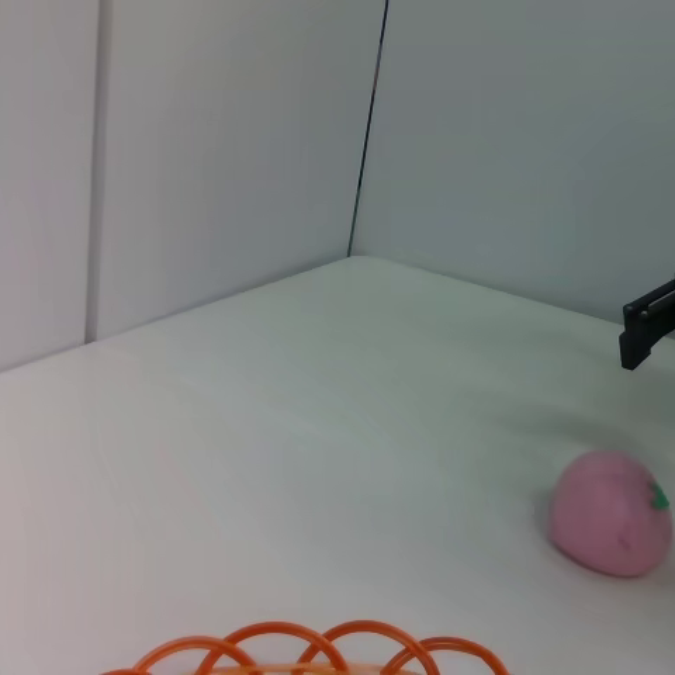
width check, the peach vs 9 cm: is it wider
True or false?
false
